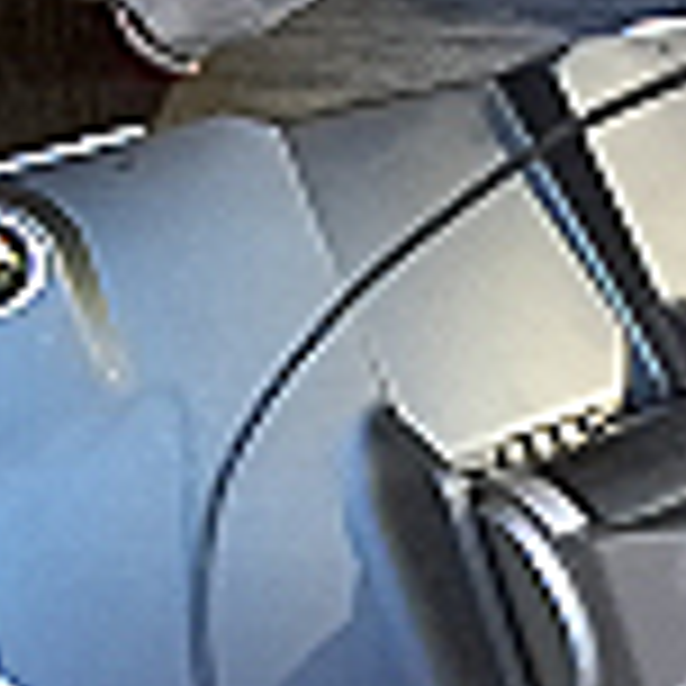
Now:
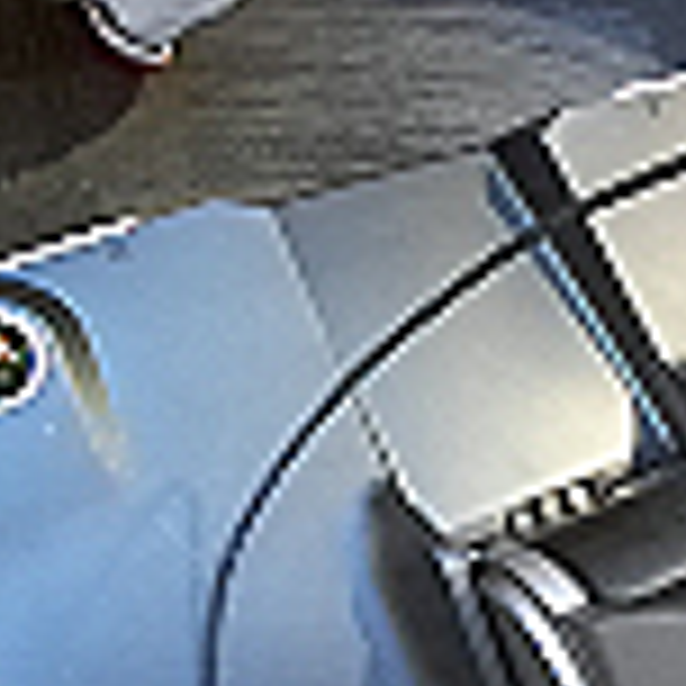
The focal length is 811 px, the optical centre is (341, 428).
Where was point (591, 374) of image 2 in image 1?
[588, 314]
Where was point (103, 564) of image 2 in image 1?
[99, 474]
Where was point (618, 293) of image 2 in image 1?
[618, 225]
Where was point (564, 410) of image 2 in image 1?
[559, 346]
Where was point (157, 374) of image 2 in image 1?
[157, 287]
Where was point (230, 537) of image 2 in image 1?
[226, 453]
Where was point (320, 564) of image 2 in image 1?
[315, 484]
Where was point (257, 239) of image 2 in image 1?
[265, 157]
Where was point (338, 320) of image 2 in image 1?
[338, 245]
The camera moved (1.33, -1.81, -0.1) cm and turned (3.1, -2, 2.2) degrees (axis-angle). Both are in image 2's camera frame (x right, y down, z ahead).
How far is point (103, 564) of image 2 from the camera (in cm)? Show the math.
In image 1: (99, 474)
Lens distortion: small
Without the rotation = (99, 474) rotated by (-3.1, 2, -2.2) degrees = (131, 526)
Parallax in y = 526 - 564 = -38 px
Pixels from centre = 526 - 428 = 98 px
Depth = (focal length * move down - pixels from centre * move ahead) / parallax = (811 * (-1.81) - 98 * (-0.1)) / (-38) = (-1467.91 - (-9.8)) / (-38) = -1458.11 / (-38) = 38.4 cm
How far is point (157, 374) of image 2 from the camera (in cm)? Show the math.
In image 1: (157, 287)
Lens distortion: small
Without the rotation = (157, 287) rotated by (-3.1, 2, -2.2) degrees = (183, 339)
Parallax in y = 339 - 374 = -35 px
Pixels from centre = 339 - 428 = -89 px
Depth = (focal length * move down - pixels from centre * move ahead) / parallax = (811 * (-1.81) - (-89) * (-0.1)) / (-35) = (-1467.91 - 8.9) / (-35) = -1476.81 / (-35) = 42.2 cm
